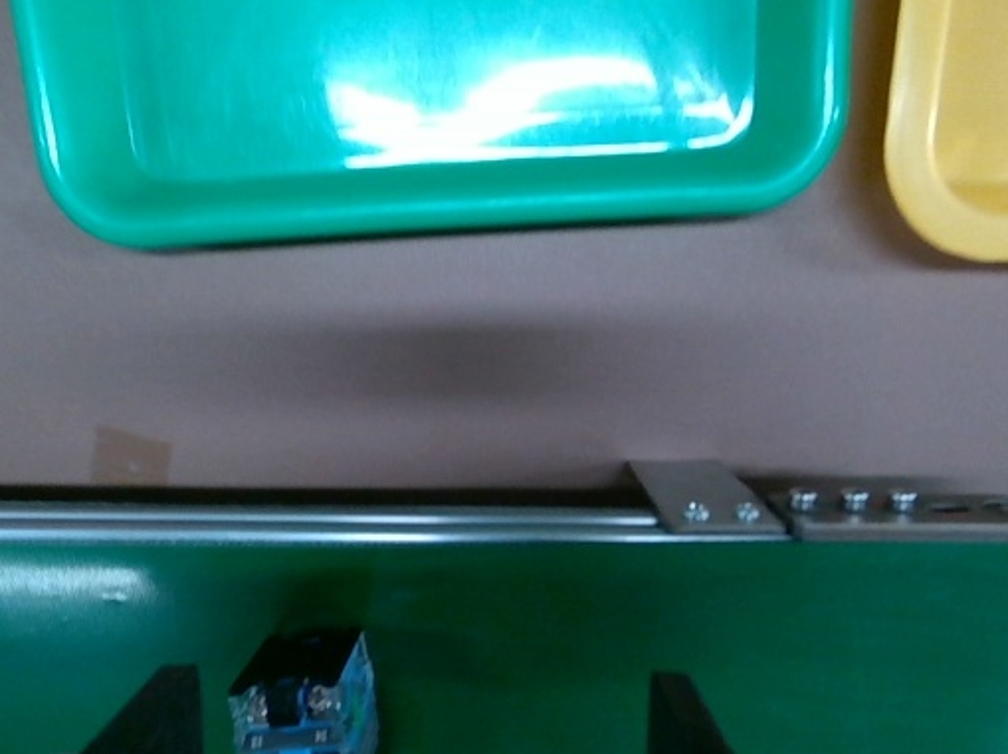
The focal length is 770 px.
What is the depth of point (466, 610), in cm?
22.2
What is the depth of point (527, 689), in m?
0.227
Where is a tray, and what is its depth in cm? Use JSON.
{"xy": [250, 88], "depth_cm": 25.7}
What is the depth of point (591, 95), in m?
0.254
